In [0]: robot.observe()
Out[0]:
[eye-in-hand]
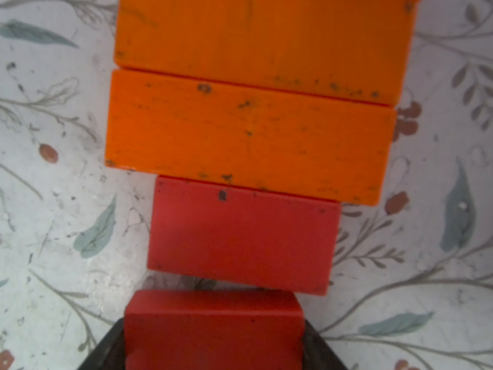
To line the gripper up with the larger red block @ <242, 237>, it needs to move one centimetre to the right.
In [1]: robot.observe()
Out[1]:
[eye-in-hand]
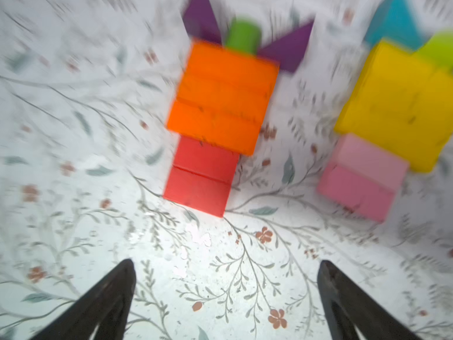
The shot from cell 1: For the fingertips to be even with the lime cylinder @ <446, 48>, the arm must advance thirteen centimetres.
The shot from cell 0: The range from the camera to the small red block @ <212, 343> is eight centimetres.
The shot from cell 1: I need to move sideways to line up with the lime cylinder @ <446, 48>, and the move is nineteen centimetres to the right.
